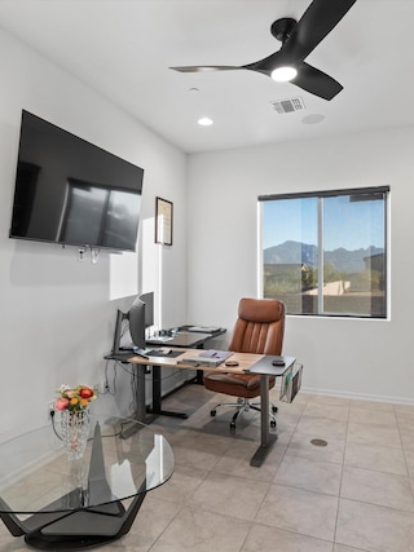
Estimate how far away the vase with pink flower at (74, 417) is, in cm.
188.2
